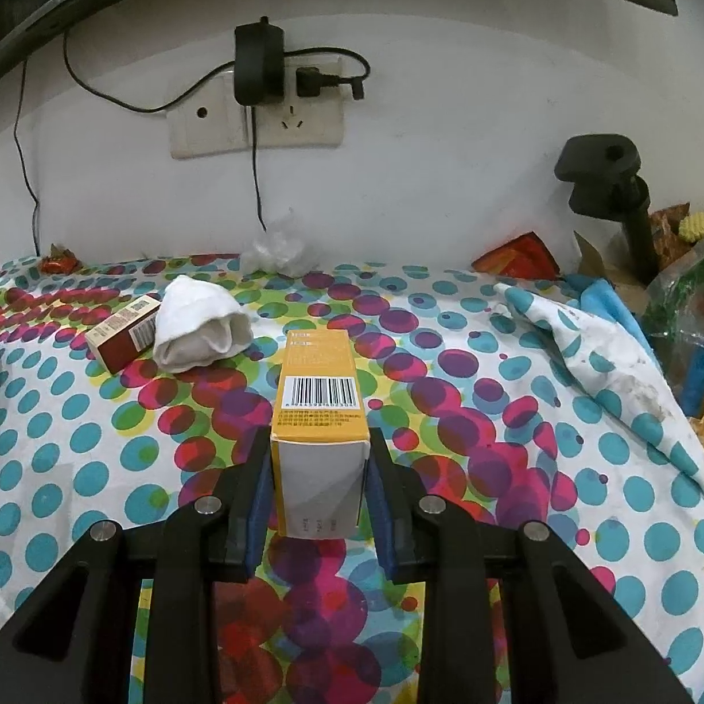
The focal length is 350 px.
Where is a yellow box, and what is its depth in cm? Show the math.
Pixel: (320, 435)
Edge pixels: (272, 434), (368, 434)
Apparent size = 368 - 272 = 96 px
Real size: about 2.8 cm
Depth = focal length * real size / apparent size = 350 * 2.8 / 96 = 10.2 cm
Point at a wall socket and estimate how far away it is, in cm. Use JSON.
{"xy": [209, 125], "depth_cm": 27.2}
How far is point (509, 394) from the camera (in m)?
0.195
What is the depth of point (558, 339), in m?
0.196
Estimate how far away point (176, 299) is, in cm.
22.2
